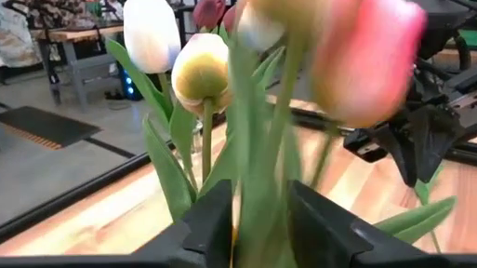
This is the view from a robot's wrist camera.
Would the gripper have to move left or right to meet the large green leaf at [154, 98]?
Left
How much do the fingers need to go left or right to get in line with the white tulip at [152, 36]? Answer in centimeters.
Left by 5.4 centimeters
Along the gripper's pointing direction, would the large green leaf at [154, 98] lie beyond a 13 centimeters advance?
No
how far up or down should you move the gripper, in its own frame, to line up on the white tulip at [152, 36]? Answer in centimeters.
Up by 5.4 centimeters
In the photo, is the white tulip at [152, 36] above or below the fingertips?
Above
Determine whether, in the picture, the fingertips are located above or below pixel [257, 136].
Below
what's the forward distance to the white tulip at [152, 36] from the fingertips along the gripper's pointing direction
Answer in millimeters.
81 millimeters
